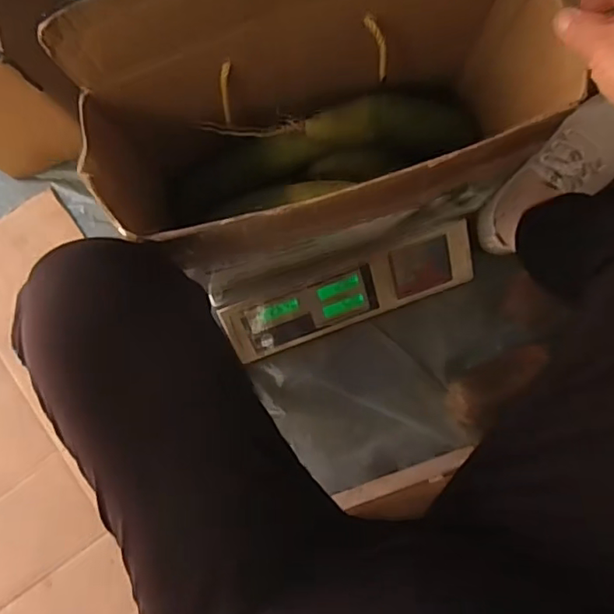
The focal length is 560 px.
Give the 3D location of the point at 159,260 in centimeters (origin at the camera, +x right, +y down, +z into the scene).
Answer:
(-11.1, -3.5, 41.6)

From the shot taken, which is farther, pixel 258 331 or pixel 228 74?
pixel 258 331

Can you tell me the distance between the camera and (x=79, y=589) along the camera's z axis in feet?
2.500

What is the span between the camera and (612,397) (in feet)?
1.227

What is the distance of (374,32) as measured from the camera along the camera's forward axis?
48.2cm

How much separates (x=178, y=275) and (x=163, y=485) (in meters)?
0.155

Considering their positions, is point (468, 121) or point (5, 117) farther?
point (5, 117)

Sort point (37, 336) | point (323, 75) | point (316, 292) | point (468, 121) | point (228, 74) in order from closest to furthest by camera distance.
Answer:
point (37, 336) → point (228, 74) → point (323, 75) → point (468, 121) → point (316, 292)

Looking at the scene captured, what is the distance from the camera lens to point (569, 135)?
68.6cm

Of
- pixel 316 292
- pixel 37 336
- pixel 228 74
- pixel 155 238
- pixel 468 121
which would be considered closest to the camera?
pixel 37 336

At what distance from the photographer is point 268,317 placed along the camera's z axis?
73.3 centimetres

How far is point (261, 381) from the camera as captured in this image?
767 millimetres

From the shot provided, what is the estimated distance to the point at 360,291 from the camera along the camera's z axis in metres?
0.747

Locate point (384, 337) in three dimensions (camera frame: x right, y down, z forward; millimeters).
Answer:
(106, 43, 788)

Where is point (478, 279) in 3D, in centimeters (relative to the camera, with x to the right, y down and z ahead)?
(22.7, -3.5, 76.1)

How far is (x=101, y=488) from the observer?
1.244ft

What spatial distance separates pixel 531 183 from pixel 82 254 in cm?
52.5

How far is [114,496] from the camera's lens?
1.248ft

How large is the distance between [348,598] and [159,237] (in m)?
0.310

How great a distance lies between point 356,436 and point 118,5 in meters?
0.583

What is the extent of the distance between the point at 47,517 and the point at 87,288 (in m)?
0.555

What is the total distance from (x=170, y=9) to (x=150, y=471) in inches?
12.73
